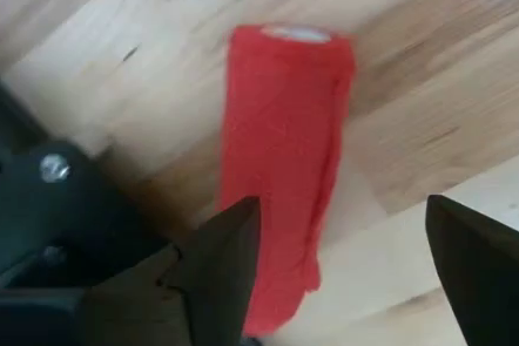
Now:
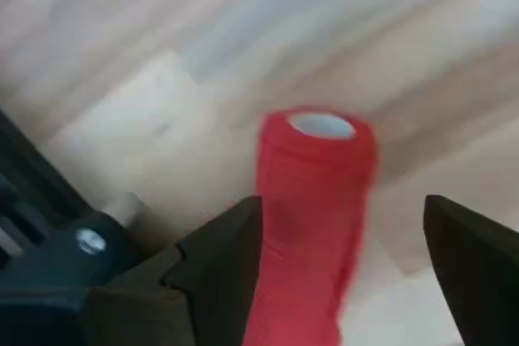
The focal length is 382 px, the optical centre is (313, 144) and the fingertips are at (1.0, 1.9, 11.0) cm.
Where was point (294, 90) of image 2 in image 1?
[270, 7]
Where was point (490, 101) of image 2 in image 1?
[476, 18]
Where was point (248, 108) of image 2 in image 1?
[221, 28]
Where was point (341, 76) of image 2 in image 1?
out of view
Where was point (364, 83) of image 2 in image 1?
out of view
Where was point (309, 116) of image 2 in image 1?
[285, 27]
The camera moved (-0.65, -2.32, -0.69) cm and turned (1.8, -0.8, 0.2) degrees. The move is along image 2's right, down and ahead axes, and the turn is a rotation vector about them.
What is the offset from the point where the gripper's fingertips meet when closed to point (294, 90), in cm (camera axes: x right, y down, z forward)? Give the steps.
Match in image 1: (270, 7)
Lens distortion: small
Corrected for the turn = (270, 7) rotated by (-1.8, 0.8, -0.2) degrees = (275, 21)
Parallax in y = 21 - 90 = -69 px
Pixels from centre = 21 - 144 = -123 px
Depth = (focal length * move down - pixels from centre * move ahead) / parallax = (382 * (-2.32) - (-123) * (-0.69)) / (-69) = (-886.24 - 84.87) / (-69) = -971.11 / (-69) = 14.1 cm
Right of the camera = (x - centre x) * depth / focal length = (294 - 313) * 14.1 / 382 = -0.7 cm
Down from the camera = (y - centre y) * depth / focal length = (90 - 144) * 14.1 / 382 = -2.0 cm
From the fingertips = (right, down, depth) - fingertips = (-0.7, -2.0, 14.1) - (1.0, 1.9, 11.0) = (-1.7, -3.9, 3.1) cm
Between the fingers? no
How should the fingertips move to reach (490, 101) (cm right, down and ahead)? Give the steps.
Match in image 1: (476, 18)
Lens distortion: small
Corrected for the turn = (476, 18) rotated by (-1.8, 0.8, -0.2) degrees = (480, 30)
Parallax in y = 30 - 101 = -71 px
Pixels from centre = 30 - 144 = -114 px
Depth = (focal length * move down - pixels from centre * move ahead) / parallax = (382 * (-2.32) - (-114) * (-0.69)) / (-71) = (-886.24 - 78.66) / (-71) = -964.9 / (-71) = 13.6 cm
Right of the camera = (x - centre x) * depth / focal length = (490 - 313) * 13.6 / 382 = 6.3 cm
Down from the camera = (y - centre y) * depth / focal length = (101 - 144) * 13.6 / 382 = -1.5 cm
From the fingertips = (right, down, depth) - fingertips = (6.3, -1.5, 13.6) - (1.0, 1.9, 11.0) = (5.3, -3.4, 2.6) cm
Between the fingers? no
